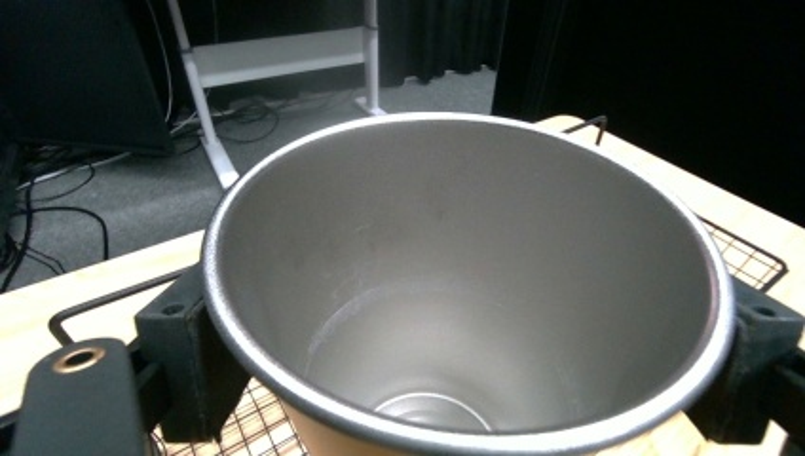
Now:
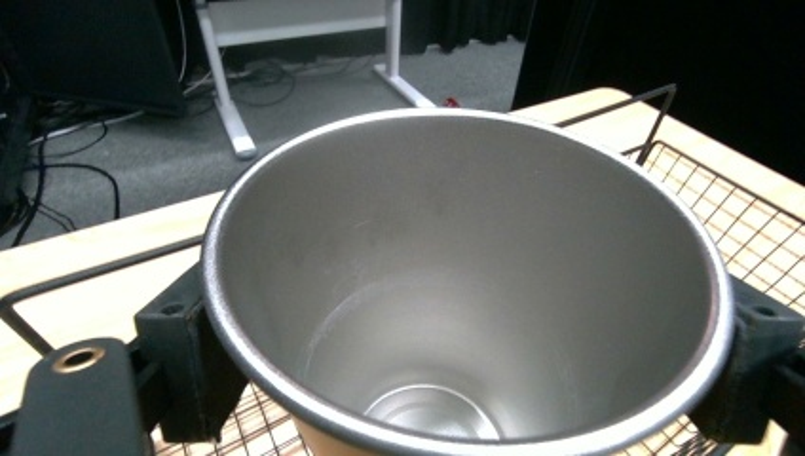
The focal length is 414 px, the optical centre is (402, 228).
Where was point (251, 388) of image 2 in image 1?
[251, 395]
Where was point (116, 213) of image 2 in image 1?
[105, 253]
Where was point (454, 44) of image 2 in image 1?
[431, 75]
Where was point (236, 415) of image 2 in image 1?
[238, 420]
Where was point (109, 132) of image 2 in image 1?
[96, 173]
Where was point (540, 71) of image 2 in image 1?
[512, 97]
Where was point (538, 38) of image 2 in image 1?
[508, 63]
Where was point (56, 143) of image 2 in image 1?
[42, 187]
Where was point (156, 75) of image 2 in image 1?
[143, 117]
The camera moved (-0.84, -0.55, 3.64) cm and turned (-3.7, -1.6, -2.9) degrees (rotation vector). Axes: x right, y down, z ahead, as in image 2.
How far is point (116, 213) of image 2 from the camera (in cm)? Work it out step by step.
Same point in image 1: (105, 253)
Lens distortion: small
Without the rotation = (105, 253) rotated by (3.7, 1.6, 2.9) degrees = (122, 212)
Parallax in x = 122 − 116 = 6 px, too small to triangulate
Depth ≈ 118.5 cm
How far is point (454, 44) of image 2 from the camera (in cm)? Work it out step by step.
Same point in image 1: (431, 75)
Lens distortion: small
Without the rotation = (431, 75) rotated by (3.7, 1.6, 2.9) degrees = (452, 45)
Parallax in x = 452 − 454 = -2 px, too small to triangulate
Depth ≈ 220.8 cm
